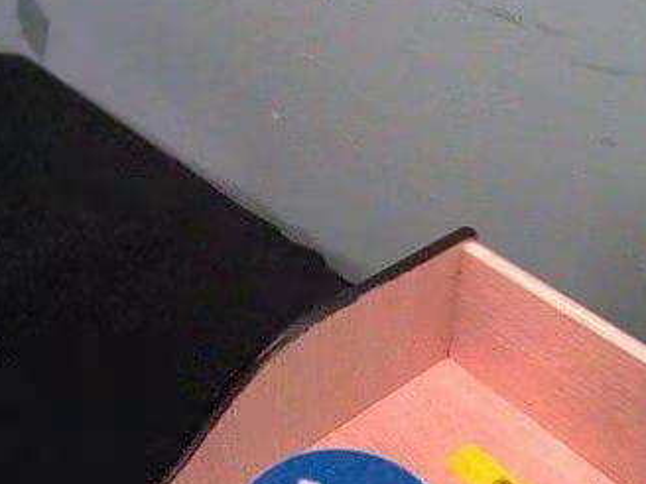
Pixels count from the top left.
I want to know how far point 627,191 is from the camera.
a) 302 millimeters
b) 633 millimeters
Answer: a
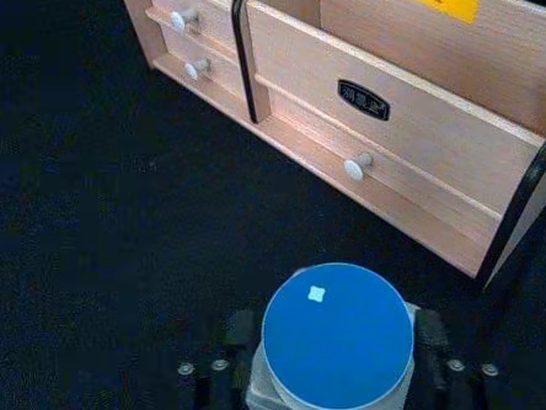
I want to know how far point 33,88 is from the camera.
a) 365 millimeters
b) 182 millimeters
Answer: a
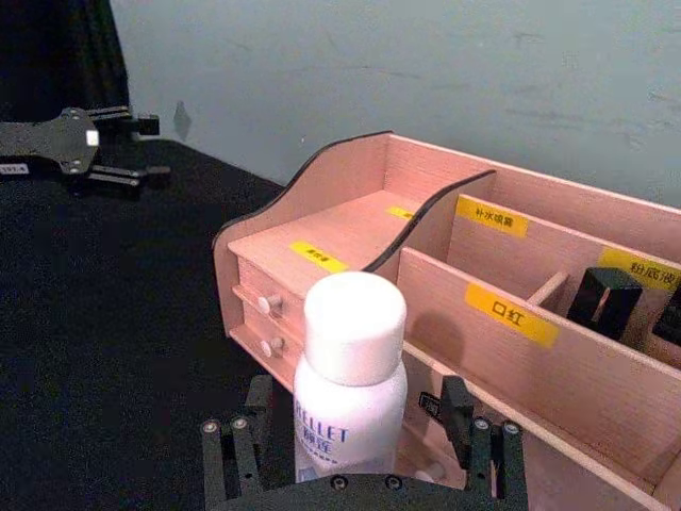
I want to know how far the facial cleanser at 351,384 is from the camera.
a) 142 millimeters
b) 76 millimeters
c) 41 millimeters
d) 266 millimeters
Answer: a
